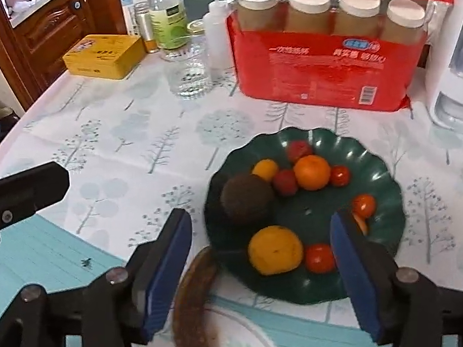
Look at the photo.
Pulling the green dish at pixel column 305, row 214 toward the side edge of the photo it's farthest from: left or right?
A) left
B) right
A
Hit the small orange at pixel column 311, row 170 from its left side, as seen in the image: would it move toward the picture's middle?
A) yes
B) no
B
